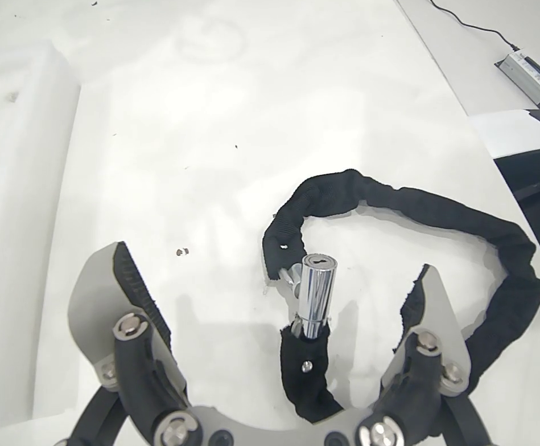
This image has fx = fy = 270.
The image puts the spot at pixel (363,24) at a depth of 32.4 cm.
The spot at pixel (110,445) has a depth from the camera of 6.8 cm.
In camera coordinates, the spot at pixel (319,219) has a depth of 21.9 cm.
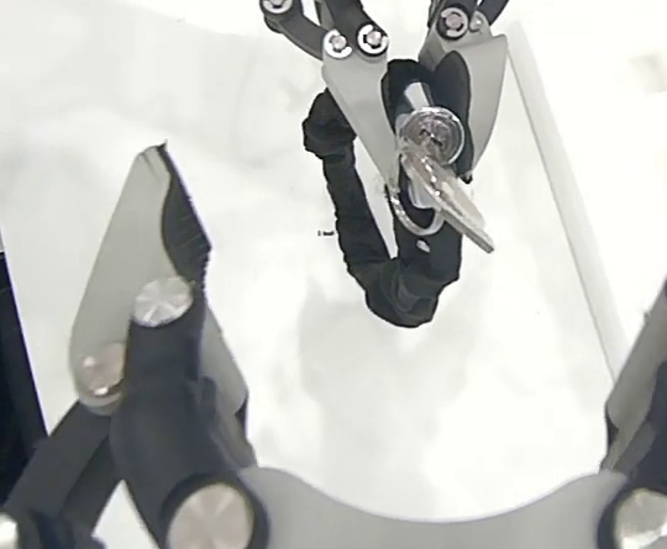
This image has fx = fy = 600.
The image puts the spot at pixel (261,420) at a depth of 44.6 cm.
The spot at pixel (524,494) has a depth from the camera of 43.7 cm.
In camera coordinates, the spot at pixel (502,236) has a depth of 45.3 cm.
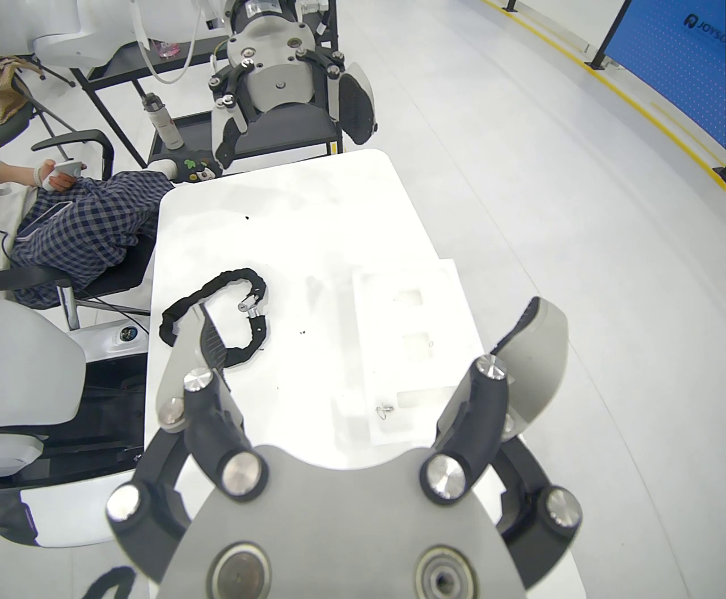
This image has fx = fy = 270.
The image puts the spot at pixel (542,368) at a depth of 7.5 cm.
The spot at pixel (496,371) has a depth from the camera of 7.7 cm.
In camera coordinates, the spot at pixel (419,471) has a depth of 5.7 cm.
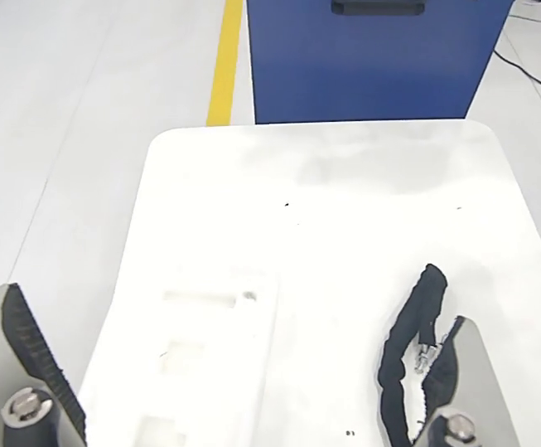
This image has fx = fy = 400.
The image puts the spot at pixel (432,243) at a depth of 57.7 cm.
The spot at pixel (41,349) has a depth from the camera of 9.5 cm.
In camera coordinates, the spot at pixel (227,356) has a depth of 43.5 cm.
